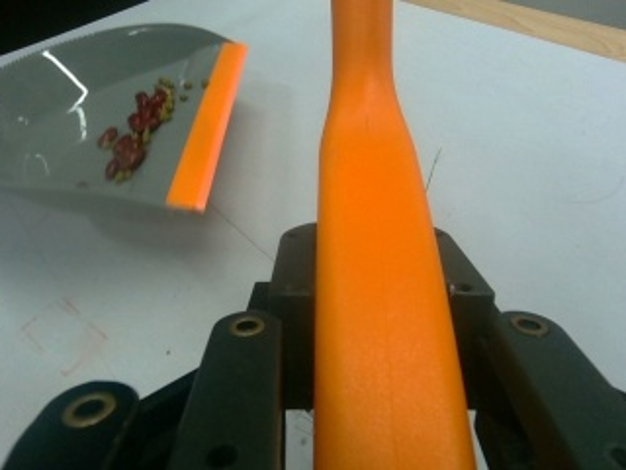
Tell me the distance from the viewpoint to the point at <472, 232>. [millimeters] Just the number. 224
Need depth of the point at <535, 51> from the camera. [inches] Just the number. 13.1
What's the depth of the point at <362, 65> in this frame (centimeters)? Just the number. 11.2
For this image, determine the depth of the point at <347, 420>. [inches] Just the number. 2.5
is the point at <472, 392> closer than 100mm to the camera Yes
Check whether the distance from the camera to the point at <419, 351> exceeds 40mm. Yes
